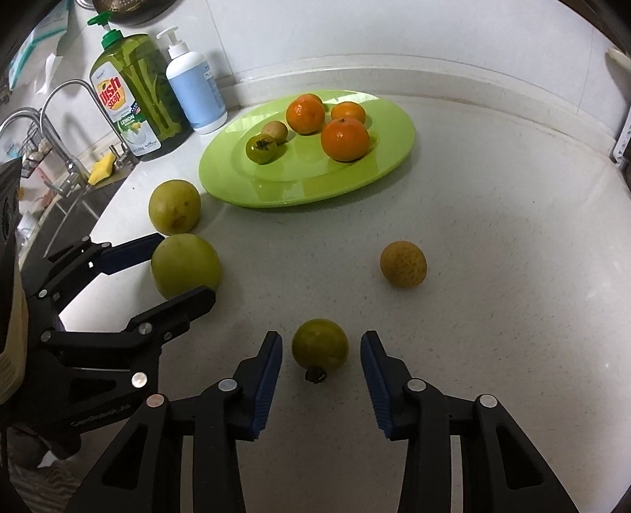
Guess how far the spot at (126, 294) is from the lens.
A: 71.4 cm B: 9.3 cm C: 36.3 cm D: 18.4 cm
D: 18.4 cm
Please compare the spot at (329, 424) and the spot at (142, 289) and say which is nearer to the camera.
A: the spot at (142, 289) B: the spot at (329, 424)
B: the spot at (329, 424)
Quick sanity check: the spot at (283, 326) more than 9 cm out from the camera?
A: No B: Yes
B: Yes
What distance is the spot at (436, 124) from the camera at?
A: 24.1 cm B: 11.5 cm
A: 24.1 cm
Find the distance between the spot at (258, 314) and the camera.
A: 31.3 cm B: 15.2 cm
B: 15.2 cm
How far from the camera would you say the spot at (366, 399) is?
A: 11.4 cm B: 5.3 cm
A: 11.4 cm
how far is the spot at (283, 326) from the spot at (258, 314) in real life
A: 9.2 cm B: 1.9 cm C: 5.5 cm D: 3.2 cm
B: 1.9 cm
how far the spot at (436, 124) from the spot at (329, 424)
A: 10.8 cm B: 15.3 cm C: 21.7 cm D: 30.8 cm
D: 30.8 cm
